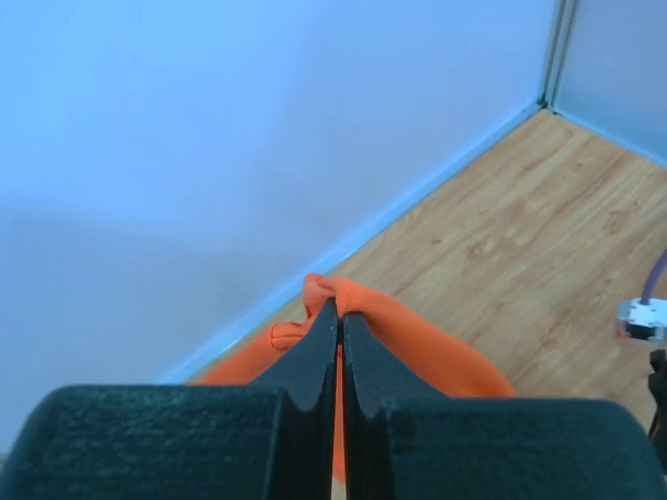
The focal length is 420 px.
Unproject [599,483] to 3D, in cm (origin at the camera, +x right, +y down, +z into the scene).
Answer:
(1.8, 1.6, 2.8)

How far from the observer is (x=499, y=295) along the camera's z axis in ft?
2.25

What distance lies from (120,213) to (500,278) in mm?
576

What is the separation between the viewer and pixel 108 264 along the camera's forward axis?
0.54 m

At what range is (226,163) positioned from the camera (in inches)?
21.67

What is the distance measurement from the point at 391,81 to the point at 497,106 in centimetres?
32.0

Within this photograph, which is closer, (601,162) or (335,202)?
(335,202)

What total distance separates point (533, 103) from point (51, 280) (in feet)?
3.10

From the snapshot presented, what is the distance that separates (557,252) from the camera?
70.3 cm

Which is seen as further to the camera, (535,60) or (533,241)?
(535,60)

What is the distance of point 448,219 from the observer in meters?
0.79

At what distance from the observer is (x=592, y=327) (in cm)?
62.3

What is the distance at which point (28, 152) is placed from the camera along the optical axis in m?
0.41

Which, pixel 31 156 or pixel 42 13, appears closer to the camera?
pixel 42 13

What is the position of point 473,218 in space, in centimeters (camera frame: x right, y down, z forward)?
(26.1, -5.9, 78.0)

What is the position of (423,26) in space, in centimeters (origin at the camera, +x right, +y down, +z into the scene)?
(13.1, -32.5, 60.8)

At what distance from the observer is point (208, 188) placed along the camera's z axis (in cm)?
55.7

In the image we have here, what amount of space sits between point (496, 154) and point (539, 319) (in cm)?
36.7

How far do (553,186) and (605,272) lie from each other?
0.631 feet

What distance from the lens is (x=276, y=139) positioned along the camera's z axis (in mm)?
575

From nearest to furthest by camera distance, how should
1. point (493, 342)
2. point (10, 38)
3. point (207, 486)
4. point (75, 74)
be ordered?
1. point (207, 486)
2. point (10, 38)
3. point (75, 74)
4. point (493, 342)

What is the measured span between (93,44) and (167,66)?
6.9 centimetres

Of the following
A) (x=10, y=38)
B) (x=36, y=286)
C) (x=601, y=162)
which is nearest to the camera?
(x=10, y=38)
